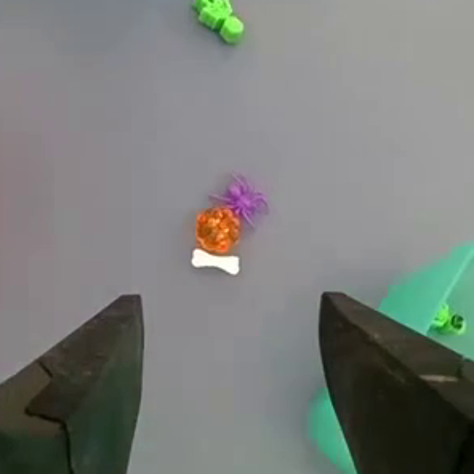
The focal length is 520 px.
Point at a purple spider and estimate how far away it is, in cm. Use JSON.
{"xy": [241, 199], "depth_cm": 28.1}
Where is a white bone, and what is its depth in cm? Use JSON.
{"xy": [205, 261], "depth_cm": 26.4}
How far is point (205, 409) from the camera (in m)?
0.249
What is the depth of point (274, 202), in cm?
29.0
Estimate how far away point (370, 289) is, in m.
0.290
